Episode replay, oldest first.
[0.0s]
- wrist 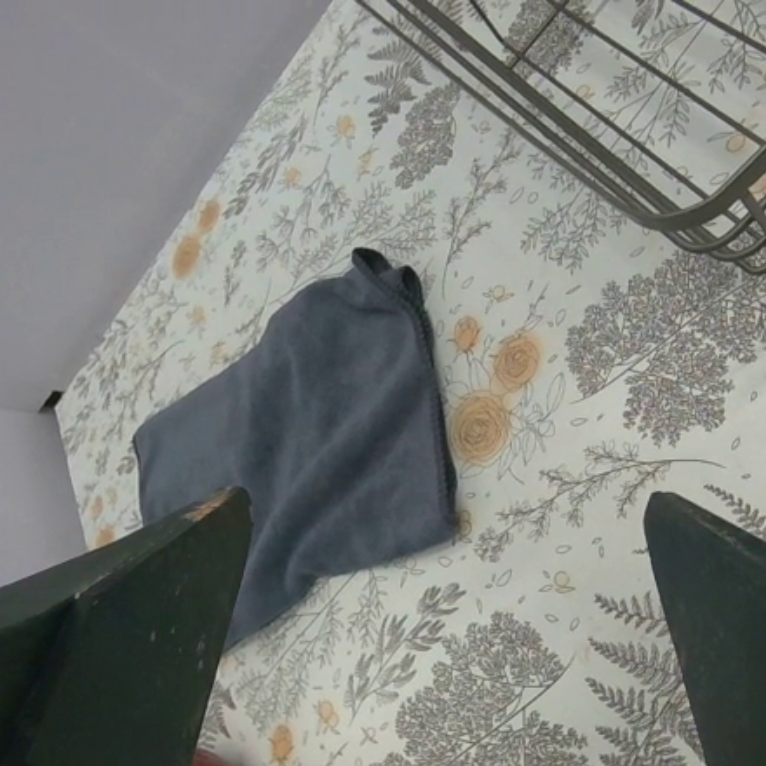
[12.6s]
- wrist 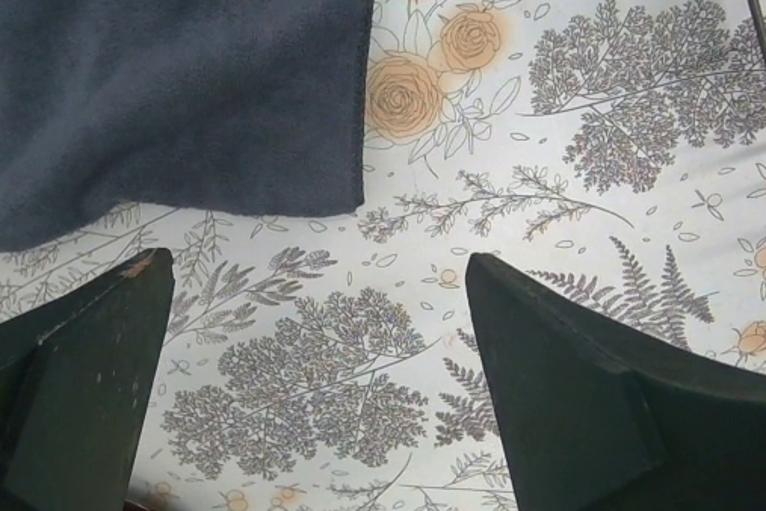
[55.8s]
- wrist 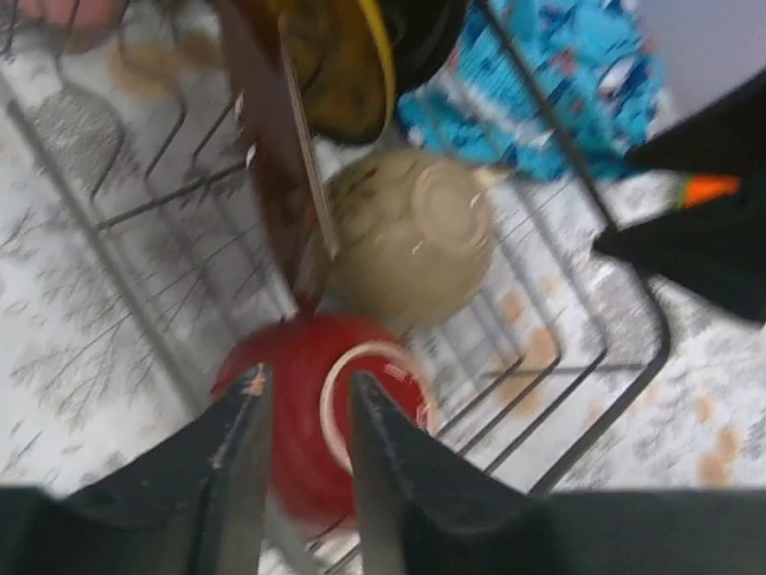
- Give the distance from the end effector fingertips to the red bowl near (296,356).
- About 12.4 cm from the red bowl near (296,356).
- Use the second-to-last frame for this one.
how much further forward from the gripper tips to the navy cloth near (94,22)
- About 14.5 cm along the axis.
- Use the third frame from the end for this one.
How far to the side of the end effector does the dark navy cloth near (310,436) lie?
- About 9.0 cm left.
